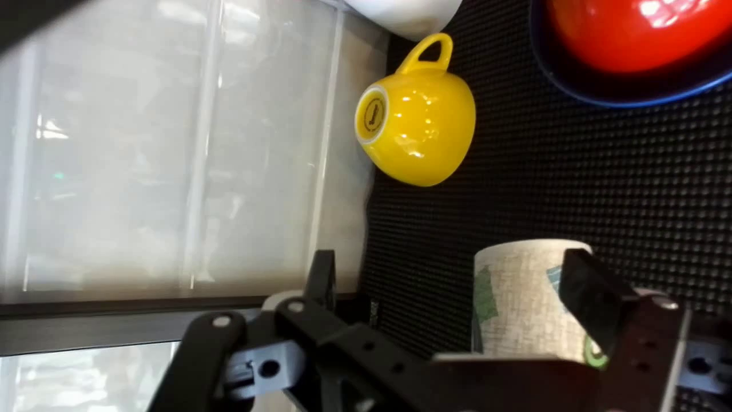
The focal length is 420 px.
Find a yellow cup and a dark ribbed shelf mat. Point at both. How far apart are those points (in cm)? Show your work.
Yellow cup: pixel (426, 126), depth ≈ 29.5 cm
Dark ribbed shelf mat: pixel (572, 172), depth ≈ 24.1 cm
Gap across the image ≈ 8.5 cm
Depth gap = 29.5 - 24.1 = 5.4 cm
Distance = sqrt(gap across the image^2 + depth gap^2) = sqrt(8.5^2 + 5.4^2) = 10.1 cm
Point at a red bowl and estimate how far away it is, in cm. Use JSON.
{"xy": [635, 34], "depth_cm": 18.2}
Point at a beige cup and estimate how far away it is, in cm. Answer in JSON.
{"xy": [526, 298], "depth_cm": 19.4}
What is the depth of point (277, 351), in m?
0.114
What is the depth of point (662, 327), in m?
0.096
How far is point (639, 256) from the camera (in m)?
0.210
